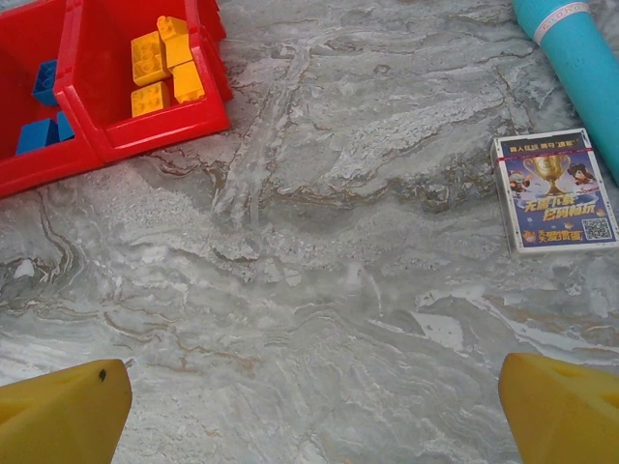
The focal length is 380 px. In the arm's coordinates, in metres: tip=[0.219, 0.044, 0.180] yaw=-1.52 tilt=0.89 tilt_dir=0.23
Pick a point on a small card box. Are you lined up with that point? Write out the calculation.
Small card box: at (553, 189)
Spot straight below the gripper: (372, 393)
Error right in the picture ≈ 0.132 m
Error up in the picture ≈ 0.120 m
Picture right, in the arm's axes = (cos(yaw), sin(yaw)) = (cos(-1.52), sin(-1.52)) = (0.051, -0.999)
Picture up, in the arm's axes = (-sin(yaw), cos(yaw)) = (0.999, 0.051)
Move = error right · picture right + error up · picture up = 0.132 · (0.051, -0.999) + 0.120 · (0.999, 0.051) = (0.127, -0.126) m
Goal = tip + move = (0.219, 0.044) + (0.127, -0.126) = (0.346, -0.082) m
Distance to move = √(0.127² + (-0.126)²) = 0.179 m
Lined up (within 0.02 m)? 0.179 ≥ 0.02, so no
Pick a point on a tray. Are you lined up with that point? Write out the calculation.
Tray: at (144, 135)
Spot straight below the gripper: (372, 393)
Error right in the picture ≈ -0.176 m
Error up in the picture ≈ 0.210 m
Picture right, in the arm's axes = (cos(yaw), sin(yaw)) = (cos(-1.52), sin(-1.52)) = (0.051, -0.999)
Picture up, in the arm's axes = (-sin(yaw), cos(yaw)) = (0.999, 0.051)
Move = error right · picture right + error up · picture up = -0.176 · (0.051, -0.999) + 0.210 · (0.999, 0.051) = (0.201, 0.187) m
Goal = tip + move = (0.219, 0.044) + (0.201, 0.187) = (0.420, 0.231) m
Distance to move = √(0.201² + 0.187²) = 0.275 m
Lined up (within 0.02 m)? 0.275 ≥ 0.02, so no
